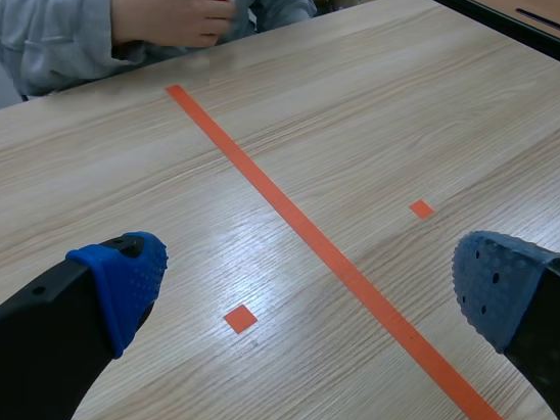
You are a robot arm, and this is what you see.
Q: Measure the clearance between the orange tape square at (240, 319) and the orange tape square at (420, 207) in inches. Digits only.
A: 7.6
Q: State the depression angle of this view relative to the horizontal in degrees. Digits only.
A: 50
